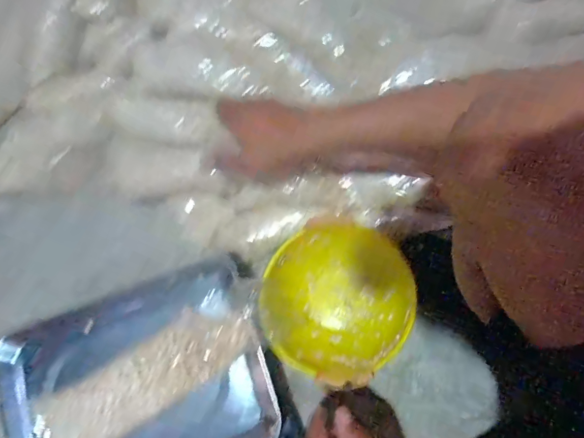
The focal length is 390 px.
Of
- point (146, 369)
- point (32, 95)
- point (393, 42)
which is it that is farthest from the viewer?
point (32, 95)

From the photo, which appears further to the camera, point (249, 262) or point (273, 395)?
point (249, 262)

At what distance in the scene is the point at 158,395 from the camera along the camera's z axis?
46.3 centimetres

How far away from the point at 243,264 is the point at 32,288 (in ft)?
1.272

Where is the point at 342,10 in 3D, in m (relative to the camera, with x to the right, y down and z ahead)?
(0.078, -0.318, 0.583)

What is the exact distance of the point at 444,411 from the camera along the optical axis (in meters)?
0.527

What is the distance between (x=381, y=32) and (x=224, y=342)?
49.8 centimetres

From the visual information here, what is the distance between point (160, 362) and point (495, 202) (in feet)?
1.576

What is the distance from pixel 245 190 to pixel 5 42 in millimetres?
546

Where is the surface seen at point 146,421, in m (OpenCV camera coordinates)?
(-0.170, 0.239, 0.470)

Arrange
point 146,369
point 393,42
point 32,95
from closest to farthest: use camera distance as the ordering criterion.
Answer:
point 146,369 < point 393,42 < point 32,95

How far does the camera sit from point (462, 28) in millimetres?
554

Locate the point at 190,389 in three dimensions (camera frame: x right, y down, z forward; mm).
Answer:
(-119, 201, 466)

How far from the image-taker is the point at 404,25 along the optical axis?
1.869 ft

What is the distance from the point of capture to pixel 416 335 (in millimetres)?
566

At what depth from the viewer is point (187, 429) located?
1.575 feet

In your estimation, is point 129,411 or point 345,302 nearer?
point 129,411

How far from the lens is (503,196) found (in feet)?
1.678

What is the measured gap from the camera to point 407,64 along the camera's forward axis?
1.873 ft

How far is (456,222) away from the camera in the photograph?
0.551 meters

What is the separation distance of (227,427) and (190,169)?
36.7 centimetres

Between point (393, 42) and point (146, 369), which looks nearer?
point (146, 369)

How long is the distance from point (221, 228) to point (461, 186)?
36.6 cm
